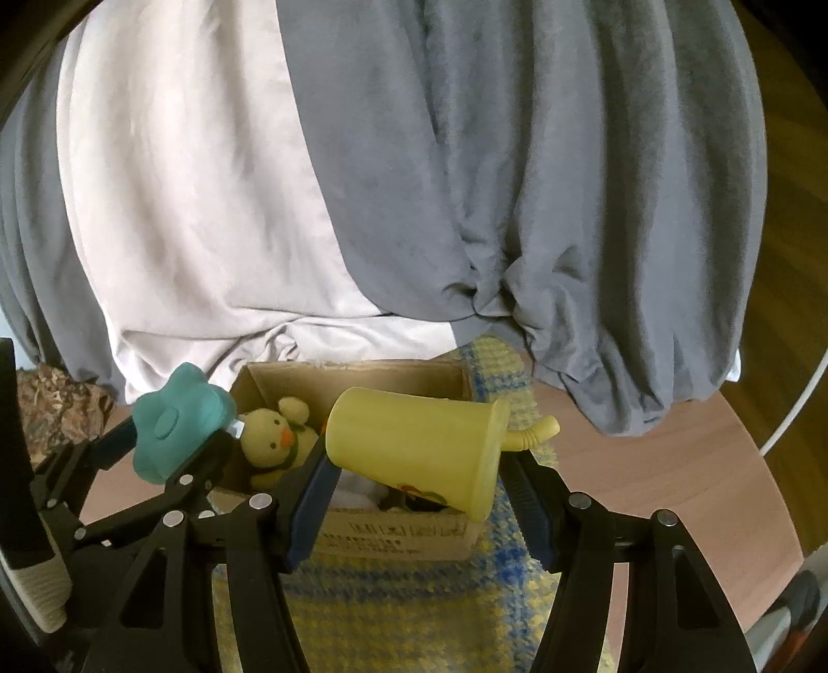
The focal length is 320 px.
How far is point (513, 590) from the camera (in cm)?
24.5
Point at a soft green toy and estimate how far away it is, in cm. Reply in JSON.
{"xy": [174, 419], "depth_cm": 13.4}
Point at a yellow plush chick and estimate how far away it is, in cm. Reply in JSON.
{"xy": [277, 440], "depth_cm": 27.6}
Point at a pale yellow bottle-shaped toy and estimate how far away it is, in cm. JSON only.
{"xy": [435, 449], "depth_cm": 8.6}
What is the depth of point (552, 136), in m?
0.251
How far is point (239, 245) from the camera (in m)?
0.354
